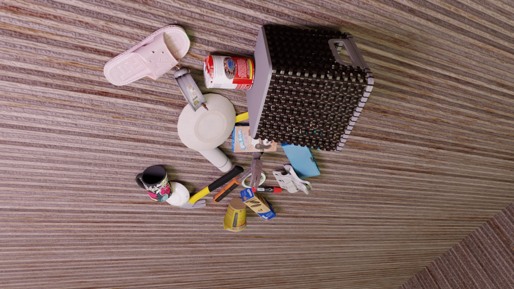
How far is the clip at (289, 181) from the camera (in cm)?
142.7
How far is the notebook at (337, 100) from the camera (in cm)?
121.8
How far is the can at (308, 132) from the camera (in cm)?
121.9
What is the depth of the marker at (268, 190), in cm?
146.7
